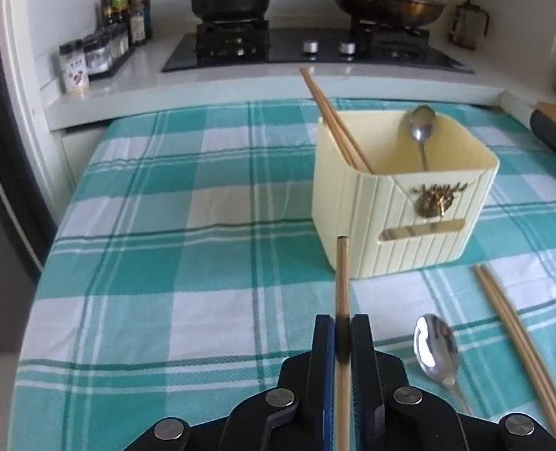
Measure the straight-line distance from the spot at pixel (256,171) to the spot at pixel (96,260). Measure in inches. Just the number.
9.5
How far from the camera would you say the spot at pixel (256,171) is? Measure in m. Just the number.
0.492
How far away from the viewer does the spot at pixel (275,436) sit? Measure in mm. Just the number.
69
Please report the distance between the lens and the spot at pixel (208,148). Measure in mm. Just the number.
545
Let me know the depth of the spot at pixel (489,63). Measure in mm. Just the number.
875
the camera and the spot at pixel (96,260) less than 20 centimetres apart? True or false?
false
